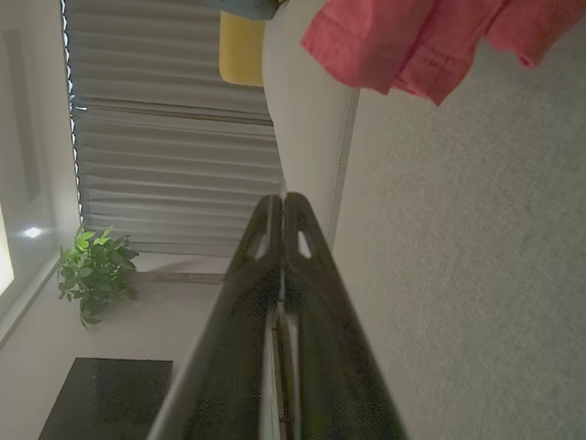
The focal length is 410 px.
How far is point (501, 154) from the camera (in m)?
0.18
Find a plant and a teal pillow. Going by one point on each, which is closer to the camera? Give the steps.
Plant: at (97, 267), depth ≈ 359.1 cm
Teal pillow: at (251, 3), depth ≈ 179.4 cm
Compare the depths: 179.4 < 359.1
Closer: teal pillow
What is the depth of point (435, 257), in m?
0.23
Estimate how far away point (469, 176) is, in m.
0.20
